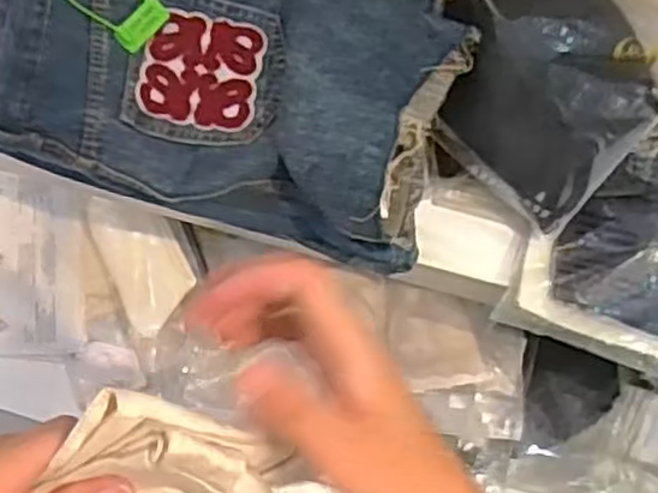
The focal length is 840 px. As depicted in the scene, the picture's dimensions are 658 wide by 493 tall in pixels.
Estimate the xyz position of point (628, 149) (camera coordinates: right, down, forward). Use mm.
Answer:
(236, -74, 709)

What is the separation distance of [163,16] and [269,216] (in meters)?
0.185

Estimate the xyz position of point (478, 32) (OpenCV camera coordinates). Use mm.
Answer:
(116, -167, 707)

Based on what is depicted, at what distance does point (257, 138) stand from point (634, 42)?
28.9 cm

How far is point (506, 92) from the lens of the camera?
712mm

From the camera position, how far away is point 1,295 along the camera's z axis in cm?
99.0

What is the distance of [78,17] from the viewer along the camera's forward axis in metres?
0.687

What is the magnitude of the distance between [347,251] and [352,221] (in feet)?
0.251

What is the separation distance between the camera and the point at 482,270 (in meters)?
0.791

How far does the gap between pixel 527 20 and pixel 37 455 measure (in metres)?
0.522

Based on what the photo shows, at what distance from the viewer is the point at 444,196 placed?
778 mm

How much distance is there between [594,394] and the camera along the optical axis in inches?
38.37

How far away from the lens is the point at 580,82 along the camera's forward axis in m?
0.685

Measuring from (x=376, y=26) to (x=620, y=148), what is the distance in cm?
22.0

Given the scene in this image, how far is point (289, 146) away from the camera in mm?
658

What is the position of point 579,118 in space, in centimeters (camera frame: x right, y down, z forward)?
(19.4, -9.8, 69.7)

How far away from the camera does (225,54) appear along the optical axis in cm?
71.0

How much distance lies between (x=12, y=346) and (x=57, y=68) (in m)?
0.446
